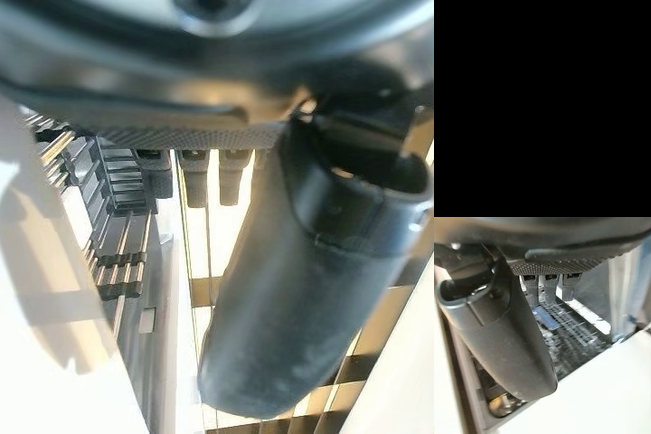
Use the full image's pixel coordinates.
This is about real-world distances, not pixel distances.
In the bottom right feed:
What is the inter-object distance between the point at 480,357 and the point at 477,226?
0.173 ft

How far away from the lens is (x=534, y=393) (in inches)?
3.50

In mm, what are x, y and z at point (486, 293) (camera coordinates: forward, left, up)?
(48, 20, 11)

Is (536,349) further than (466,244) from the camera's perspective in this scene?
Yes

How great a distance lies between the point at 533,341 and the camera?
0.073 metres

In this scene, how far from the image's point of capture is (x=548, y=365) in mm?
88

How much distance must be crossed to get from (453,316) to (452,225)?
0.030 meters

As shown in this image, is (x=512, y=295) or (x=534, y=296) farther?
(x=534, y=296)

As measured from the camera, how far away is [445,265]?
0.050 metres

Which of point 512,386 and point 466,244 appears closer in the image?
point 466,244

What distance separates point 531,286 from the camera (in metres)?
0.141

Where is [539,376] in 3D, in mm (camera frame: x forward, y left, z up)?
(82, 2, -31)

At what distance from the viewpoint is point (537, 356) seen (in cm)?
7.6

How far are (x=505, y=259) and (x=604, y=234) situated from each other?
0.037 m

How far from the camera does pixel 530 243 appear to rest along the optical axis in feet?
0.166

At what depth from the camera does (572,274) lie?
0.391 feet

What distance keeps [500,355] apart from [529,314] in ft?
0.082
